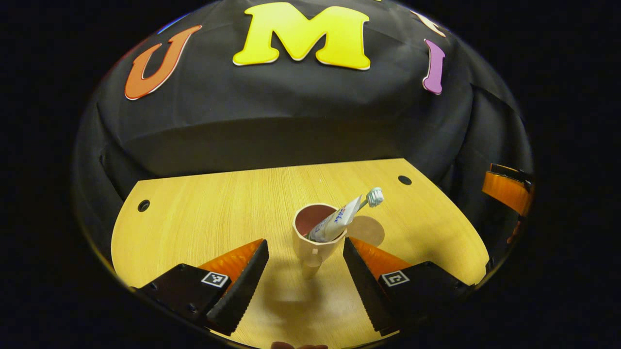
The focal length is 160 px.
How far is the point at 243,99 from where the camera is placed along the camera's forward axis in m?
0.292

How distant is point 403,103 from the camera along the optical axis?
0.381 metres

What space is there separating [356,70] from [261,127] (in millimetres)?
300

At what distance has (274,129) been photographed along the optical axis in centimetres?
36.2

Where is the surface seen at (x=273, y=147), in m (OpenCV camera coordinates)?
(-0.095, -0.089, 0.394)

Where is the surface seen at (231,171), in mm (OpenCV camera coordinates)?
(-226, -18, 406)

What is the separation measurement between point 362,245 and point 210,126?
401 millimetres

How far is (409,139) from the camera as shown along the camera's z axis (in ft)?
1.591

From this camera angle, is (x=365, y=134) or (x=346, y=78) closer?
(x=346, y=78)

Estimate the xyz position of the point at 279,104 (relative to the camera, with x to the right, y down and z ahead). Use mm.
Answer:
(-72, -192, 325)

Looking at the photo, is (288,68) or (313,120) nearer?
(288,68)

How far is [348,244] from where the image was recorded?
138 mm

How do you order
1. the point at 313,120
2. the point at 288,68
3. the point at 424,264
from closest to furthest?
the point at 424,264, the point at 288,68, the point at 313,120

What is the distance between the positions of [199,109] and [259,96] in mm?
155

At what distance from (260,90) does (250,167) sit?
0.237 m

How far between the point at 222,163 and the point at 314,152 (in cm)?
26.3

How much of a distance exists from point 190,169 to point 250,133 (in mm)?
227

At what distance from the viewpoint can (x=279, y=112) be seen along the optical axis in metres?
0.337

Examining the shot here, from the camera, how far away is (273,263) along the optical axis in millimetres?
236

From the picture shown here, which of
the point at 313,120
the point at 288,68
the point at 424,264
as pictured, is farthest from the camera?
the point at 313,120

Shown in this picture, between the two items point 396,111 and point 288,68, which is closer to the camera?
point 288,68

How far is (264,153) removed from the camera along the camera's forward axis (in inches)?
15.73

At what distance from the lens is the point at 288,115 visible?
0.347 meters
